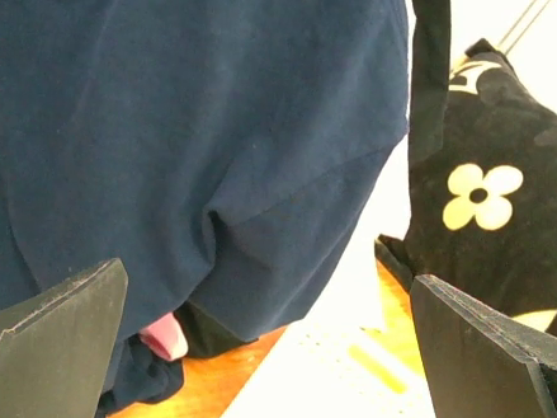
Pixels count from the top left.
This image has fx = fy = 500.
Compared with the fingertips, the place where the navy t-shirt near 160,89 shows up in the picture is higher.
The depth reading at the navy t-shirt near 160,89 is 8.7 inches.
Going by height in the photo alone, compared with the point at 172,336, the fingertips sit higher.
